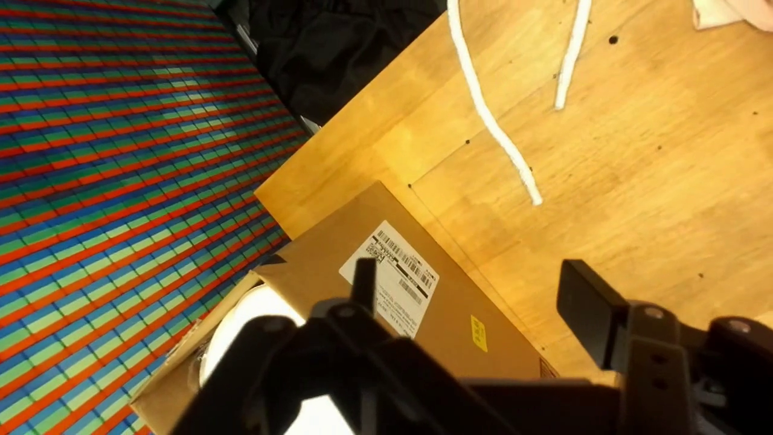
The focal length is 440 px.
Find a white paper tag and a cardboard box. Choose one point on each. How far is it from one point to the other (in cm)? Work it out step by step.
White paper tag: at (406, 277), depth ≈ 50.9 cm
Cardboard box: at (468, 336), depth ≈ 52.5 cm
Offset in the image plane ≈ 10.3 cm
Depth offset = 52.5 − 50.9 = 1.6 cm
Straight-line distance = √(offset in the image plane² + depth offset²) = √(10.3² + 1.6²) = 10.4 cm
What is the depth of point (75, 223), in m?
0.742
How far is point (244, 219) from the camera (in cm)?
104.3
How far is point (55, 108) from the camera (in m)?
0.815
